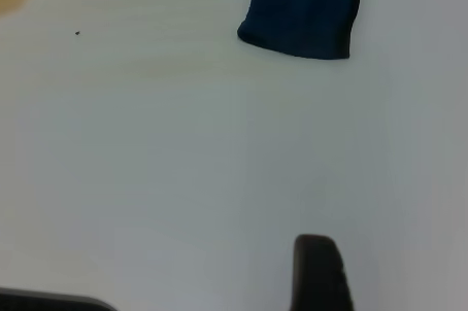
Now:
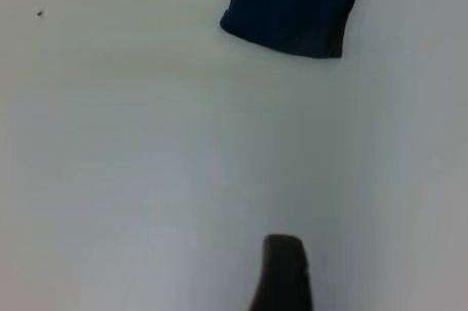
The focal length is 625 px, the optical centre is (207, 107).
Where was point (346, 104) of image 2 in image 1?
[359, 96]
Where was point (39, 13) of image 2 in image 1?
[76, 34]
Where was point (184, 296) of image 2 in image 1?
[212, 266]
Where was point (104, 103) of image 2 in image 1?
[133, 100]
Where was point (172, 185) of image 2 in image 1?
[198, 167]
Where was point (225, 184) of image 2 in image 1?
[248, 165]
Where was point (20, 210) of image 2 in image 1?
[52, 191]
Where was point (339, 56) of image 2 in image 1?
[347, 57]
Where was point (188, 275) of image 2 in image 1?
[215, 247]
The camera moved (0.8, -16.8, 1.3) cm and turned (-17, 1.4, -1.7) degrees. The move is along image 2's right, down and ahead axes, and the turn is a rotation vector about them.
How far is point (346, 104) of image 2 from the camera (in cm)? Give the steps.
Match in image 1: (359, 96)
Lens distortion: small
Without the rotation = (359, 96) rotated by (17, -1.4, 1.7) degrees = (353, -91)
Shift in y = -91 - 104 = -195 px
Pixels from centre = -91 - 107 = -198 px
Depth = (focal length * move down - pixels from centre * move ahead) / shift = (625 * (-16.8) - (-198) * 1.3) / (-195) = (-10500 - (-257.4)) / (-195) = -10242.6 / (-195) = 52.5 cm
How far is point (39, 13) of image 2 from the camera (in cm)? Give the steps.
Match in image 1: (76, 34)
Lens distortion: small
Without the rotation = (76, 34) rotated by (17, -1.4, 1.7) degrees = (53, -173)
Shift in y = -173 - 13 = -186 px
Pixels from centre = -173 - 107 = -280 px
Depth = (focal length * move down - pixels from centre * move ahead) / shift = (625 * (-16.8) - (-280) * 1.3) / (-186) = (-10500 - (-364)) / (-186) = -10136 / (-186) = 54.5 cm
